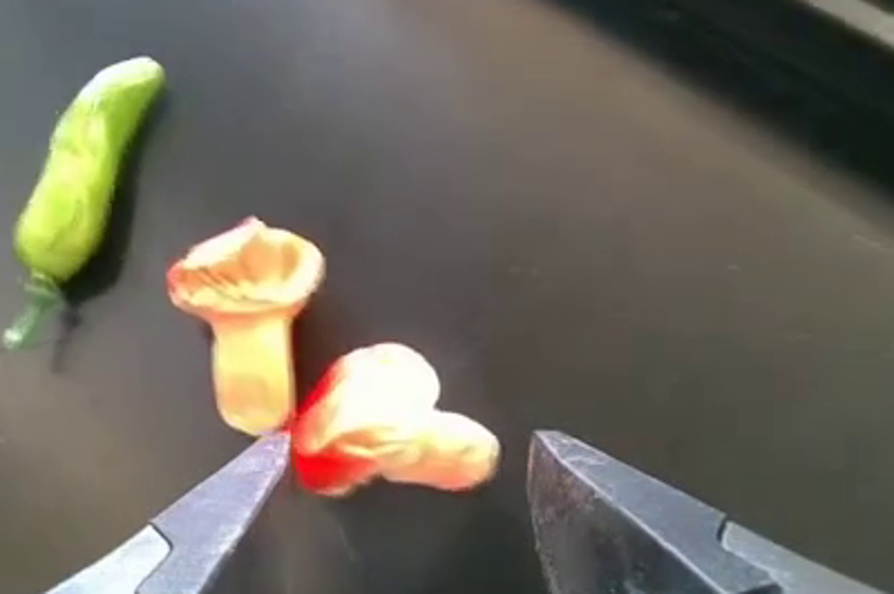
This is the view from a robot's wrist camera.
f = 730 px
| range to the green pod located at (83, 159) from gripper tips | 9.4 cm. |
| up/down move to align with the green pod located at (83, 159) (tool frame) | 3.8 cm up. |
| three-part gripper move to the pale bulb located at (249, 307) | 2.9 cm left; 1.7 cm up; 2.3 cm forward. |
